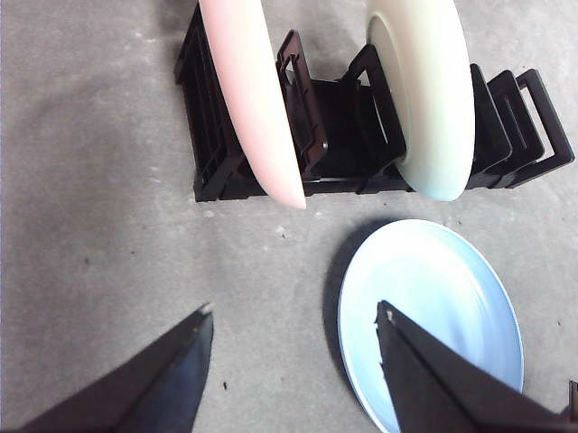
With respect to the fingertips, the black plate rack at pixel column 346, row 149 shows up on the right side of the frame.
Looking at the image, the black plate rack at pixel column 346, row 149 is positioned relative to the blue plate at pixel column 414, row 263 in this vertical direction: up.
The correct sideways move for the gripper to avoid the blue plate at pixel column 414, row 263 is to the left.
